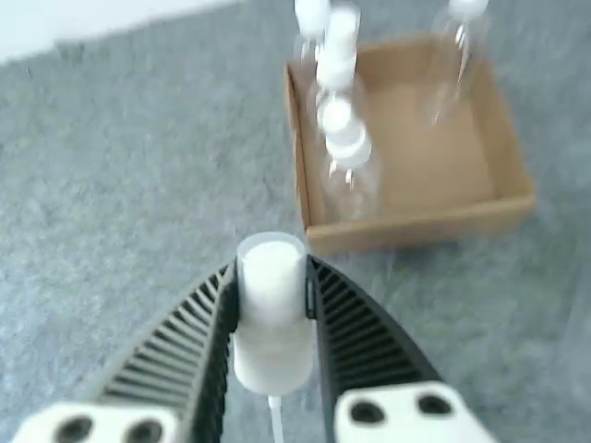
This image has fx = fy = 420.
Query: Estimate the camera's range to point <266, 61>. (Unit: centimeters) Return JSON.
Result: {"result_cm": 47}
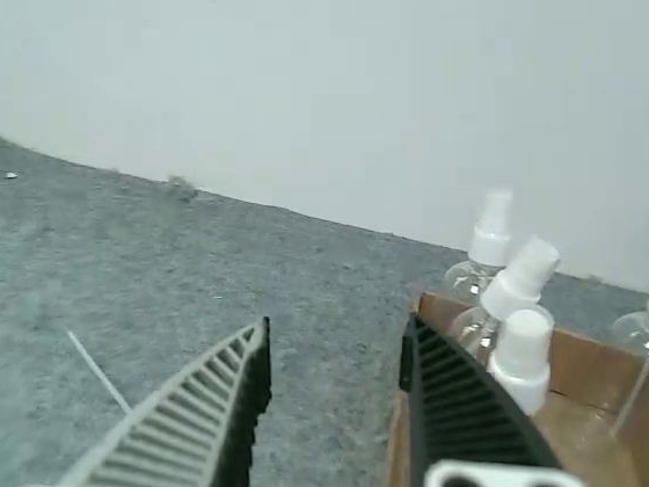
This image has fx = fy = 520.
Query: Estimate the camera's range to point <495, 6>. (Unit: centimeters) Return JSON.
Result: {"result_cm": 40}
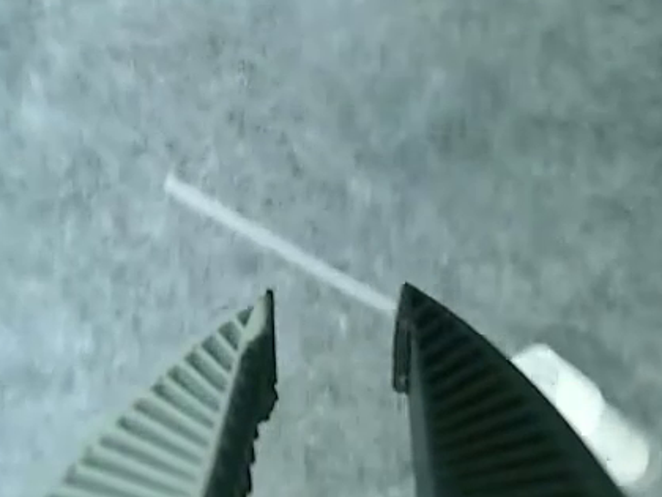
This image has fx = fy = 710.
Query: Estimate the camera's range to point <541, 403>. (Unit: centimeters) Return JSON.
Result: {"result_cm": 10}
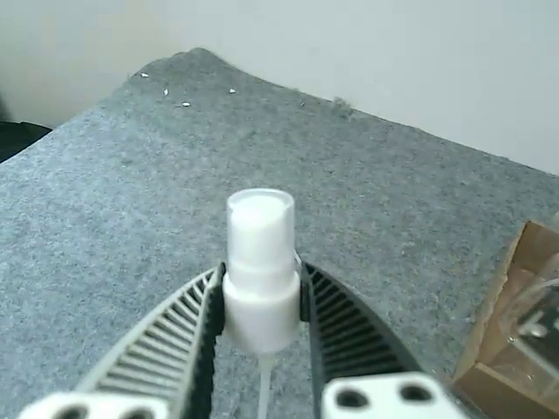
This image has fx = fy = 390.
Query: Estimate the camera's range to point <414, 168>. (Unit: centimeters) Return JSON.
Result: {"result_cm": 46}
